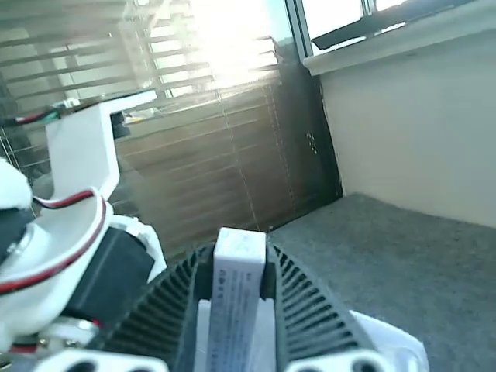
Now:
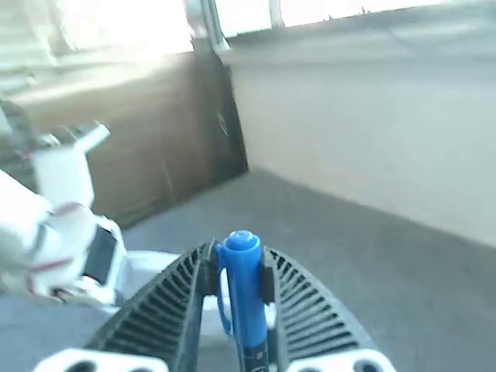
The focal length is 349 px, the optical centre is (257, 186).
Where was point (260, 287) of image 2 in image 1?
moved
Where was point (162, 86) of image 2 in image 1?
[244, 107]
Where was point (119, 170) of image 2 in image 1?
[201, 201]
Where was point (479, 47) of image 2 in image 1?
out of view
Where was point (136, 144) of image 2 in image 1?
[217, 171]
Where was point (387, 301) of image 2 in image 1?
out of view
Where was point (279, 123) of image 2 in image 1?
[382, 135]
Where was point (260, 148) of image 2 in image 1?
[358, 169]
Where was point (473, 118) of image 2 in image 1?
out of view
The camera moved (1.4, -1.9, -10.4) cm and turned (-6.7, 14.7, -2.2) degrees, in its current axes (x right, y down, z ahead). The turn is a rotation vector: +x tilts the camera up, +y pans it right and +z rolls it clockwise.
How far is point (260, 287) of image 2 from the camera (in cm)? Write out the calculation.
Same point in image 1: it moved, so can't triangulate
Estimated depth ≈ 12.5 cm
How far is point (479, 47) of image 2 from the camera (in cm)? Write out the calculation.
Same point in image 1: out of view, so can't triangulate
Estimated depth ≈ 35.8 cm
